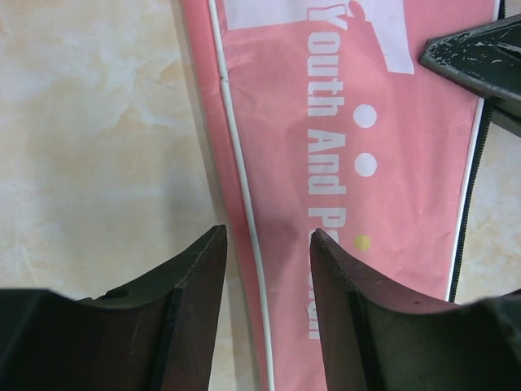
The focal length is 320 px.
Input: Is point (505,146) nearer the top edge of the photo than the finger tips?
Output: Yep.
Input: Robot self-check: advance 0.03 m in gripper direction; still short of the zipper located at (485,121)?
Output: yep
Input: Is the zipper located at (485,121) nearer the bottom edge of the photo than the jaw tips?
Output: Nope.
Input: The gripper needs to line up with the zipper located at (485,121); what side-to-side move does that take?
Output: Roughly 12.0 cm right for the zipper located at (485,121).
